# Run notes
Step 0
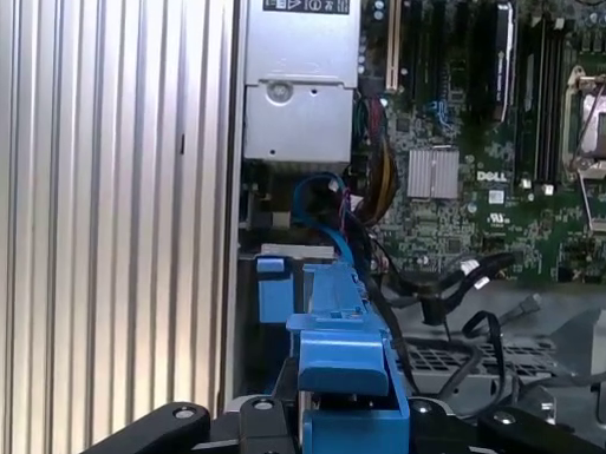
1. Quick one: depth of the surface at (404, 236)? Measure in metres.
Approximately 0.419 m.
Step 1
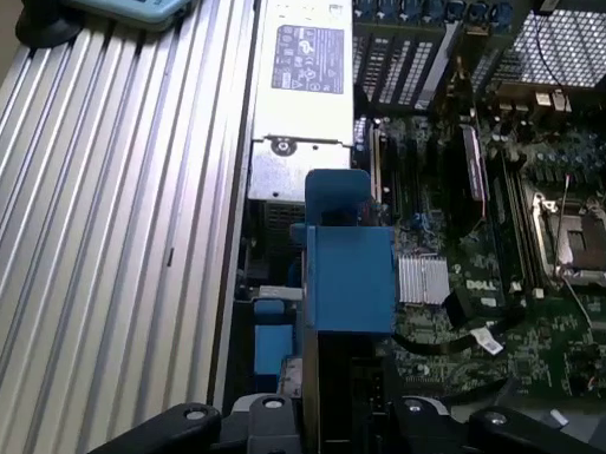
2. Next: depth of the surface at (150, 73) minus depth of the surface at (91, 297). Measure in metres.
Around 0.115 m deeper.
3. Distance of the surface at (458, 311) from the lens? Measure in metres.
It's roughly 0.206 m from the lens.
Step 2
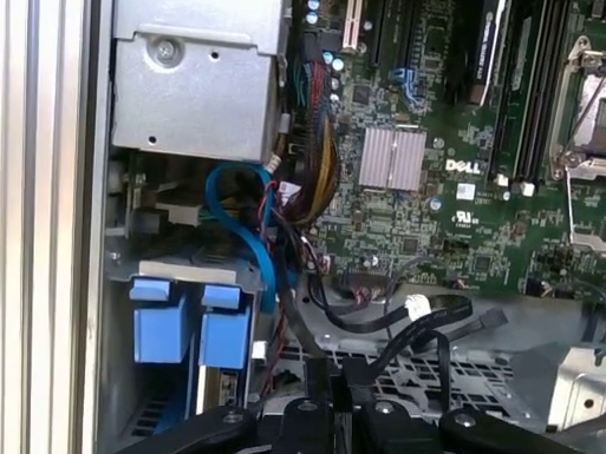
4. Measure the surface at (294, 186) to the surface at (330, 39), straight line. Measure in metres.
Roughly 0.108 m.
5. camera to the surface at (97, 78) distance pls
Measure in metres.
It's roughly 0.185 m from the lens.
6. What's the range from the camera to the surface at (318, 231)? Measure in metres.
That's 0.346 m.
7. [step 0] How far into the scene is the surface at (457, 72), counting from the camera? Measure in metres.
About 0.413 m from the camera.
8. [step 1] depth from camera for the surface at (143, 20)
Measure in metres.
The surface at (143, 20) sits about 0.532 m away.
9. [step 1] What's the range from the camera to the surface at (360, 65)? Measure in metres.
Estimated at 0.440 m.
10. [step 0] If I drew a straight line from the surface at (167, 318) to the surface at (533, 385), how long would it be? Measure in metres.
About 0.315 m apart.
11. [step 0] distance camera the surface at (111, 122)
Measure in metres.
It's roughly 0.437 m from the lens.
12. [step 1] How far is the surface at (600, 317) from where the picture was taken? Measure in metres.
It's roughly 0.414 m from the lens.
